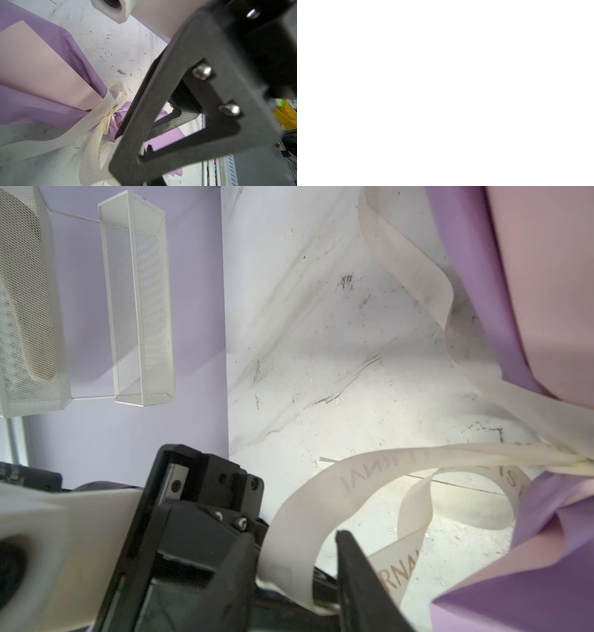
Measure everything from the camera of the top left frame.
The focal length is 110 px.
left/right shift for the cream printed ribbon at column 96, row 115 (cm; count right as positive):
-7.9
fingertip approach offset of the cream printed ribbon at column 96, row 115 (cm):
7.6
